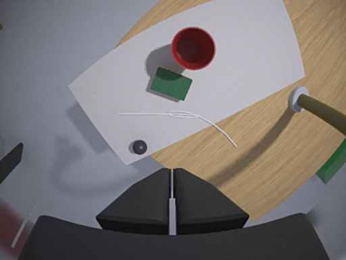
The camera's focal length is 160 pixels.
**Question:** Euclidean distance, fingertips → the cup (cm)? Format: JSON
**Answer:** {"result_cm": 34}

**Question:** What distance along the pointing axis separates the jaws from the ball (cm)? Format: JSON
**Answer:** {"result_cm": 28}

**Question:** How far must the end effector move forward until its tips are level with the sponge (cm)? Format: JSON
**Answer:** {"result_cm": 30}

